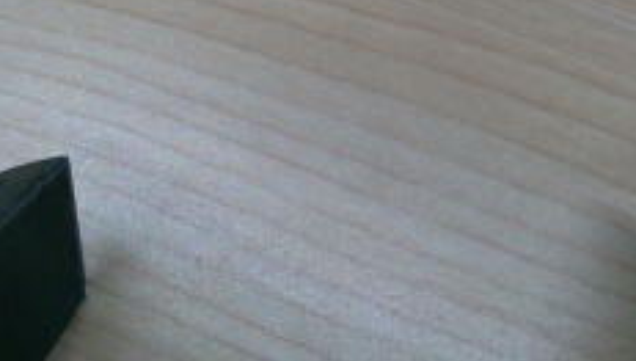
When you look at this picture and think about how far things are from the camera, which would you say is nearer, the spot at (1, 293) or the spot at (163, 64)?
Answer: the spot at (1, 293)
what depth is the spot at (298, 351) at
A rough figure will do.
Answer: 9 centimetres
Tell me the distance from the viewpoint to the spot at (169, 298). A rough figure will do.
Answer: 10 centimetres
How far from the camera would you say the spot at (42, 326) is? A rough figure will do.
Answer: 7 centimetres
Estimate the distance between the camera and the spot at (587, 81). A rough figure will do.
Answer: 11 centimetres
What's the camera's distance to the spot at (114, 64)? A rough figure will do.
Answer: 11 centimetres
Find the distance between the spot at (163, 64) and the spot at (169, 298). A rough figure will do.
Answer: 5 centimetres
